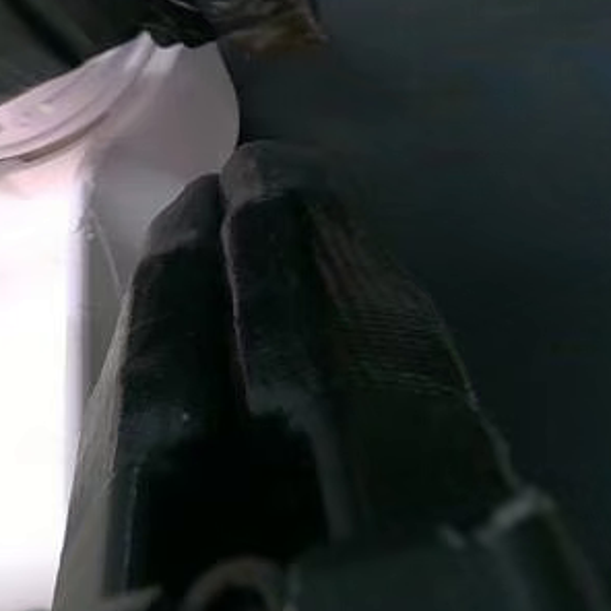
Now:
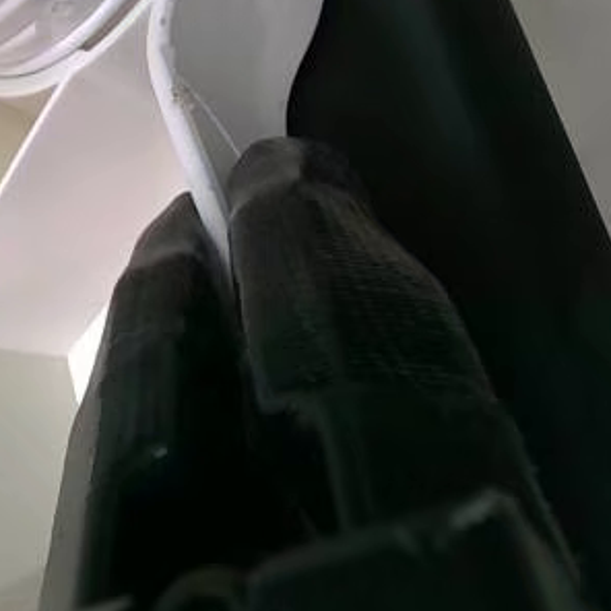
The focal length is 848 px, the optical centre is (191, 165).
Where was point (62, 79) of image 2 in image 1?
moved
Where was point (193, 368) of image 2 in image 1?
on the gripper
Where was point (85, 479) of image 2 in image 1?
on the gripper
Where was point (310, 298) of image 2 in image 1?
on the gripper
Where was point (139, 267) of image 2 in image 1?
on the gripper
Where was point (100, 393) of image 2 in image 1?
on the gripper
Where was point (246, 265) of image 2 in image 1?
on the gripper
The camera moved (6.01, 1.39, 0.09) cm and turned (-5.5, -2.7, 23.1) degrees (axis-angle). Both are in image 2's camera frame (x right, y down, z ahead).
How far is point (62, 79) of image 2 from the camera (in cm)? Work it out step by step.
Match in image 1: it moved, so can't triangulate
Depth: about 10.5 cm
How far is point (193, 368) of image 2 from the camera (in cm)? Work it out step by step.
Match in image 1: it moves with the camera, so can't triangulate
Depth: about 6.7 cm
